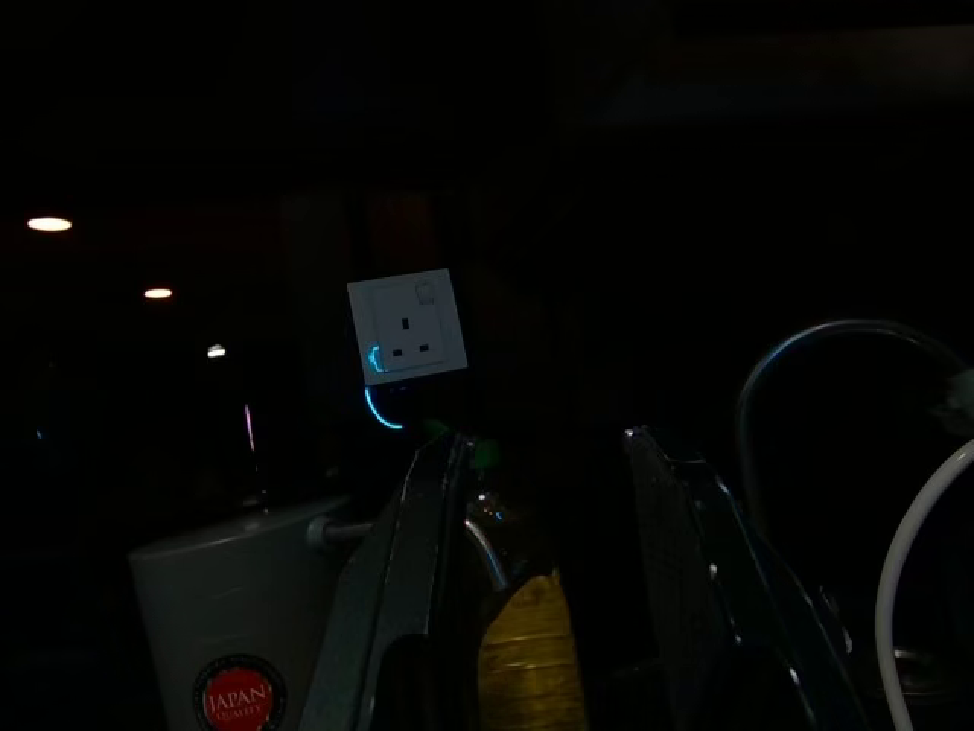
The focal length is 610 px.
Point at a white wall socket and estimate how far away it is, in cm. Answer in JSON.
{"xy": [407, 320], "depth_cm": 50.1}
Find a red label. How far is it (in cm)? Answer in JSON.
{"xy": [238, 693], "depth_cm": 32.2}
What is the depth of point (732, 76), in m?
0.506
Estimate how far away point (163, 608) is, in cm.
33.2
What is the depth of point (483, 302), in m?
0.518
